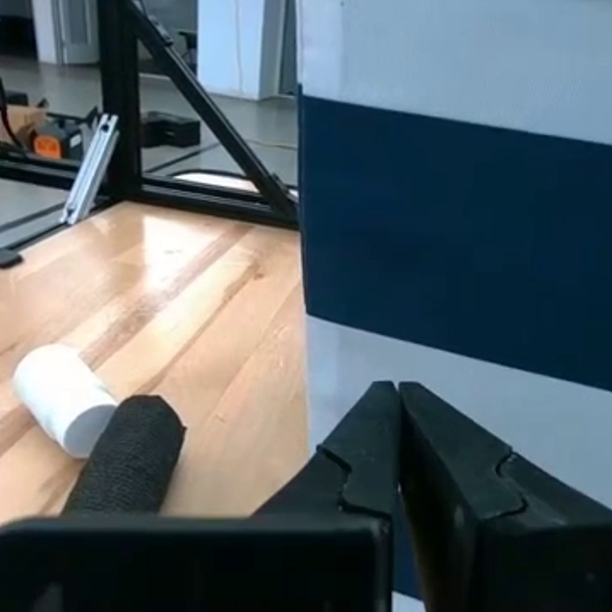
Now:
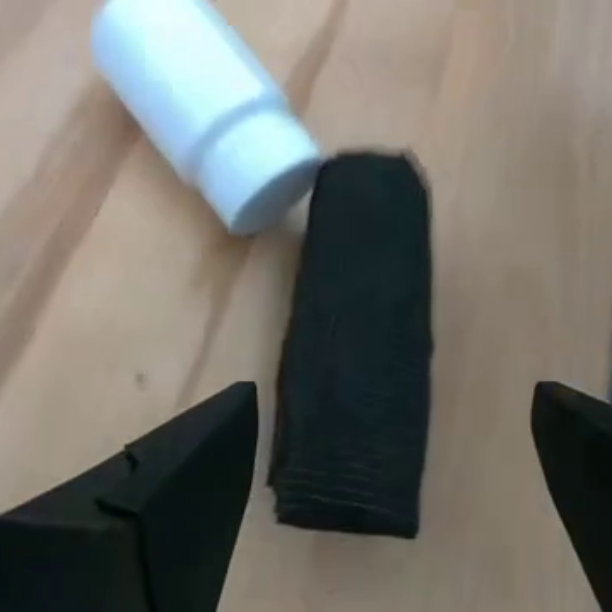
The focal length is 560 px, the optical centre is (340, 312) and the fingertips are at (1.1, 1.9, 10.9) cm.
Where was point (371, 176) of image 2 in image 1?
[136, 405]
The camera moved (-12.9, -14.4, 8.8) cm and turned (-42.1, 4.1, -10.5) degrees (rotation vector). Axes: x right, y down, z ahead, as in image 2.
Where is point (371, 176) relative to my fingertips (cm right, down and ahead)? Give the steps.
Match in image 1: (136, 405)
Lens distortion: small
With the camera's turn undone = (136, 405) rotated by (42.1, -4.1, 10.5) degrees = (68, -108)
Disparity in x = 68 - 371 = -303 px
Pixels from centre = 68 - 340 = -272 px
Depth = (focal length × move right - pixels from centre × move ahead) / disparity = (560 × (-12.9) - (-272) × 8.8) / (-303) = (-7224 - (-2393.6)) / (-303) = -4830.4 / (-303) = 15.9 cm
Right of the camera = (x - centre x) × depth / focal length = (371 - 340) × 15.9 / 560 = 0.9 cm
Down from the camera = (y - centre y) × depth / focal length = (176 - 312) × 15.9 / 560 = -3.9 cm
From the fingertips = (right, down, depth) - fingertips = (0.9, -3.9, 15.9) - (1.1, 1.9, 10.9) = (-0.2, -5.8, 5.0) cm
Between the fingers? no
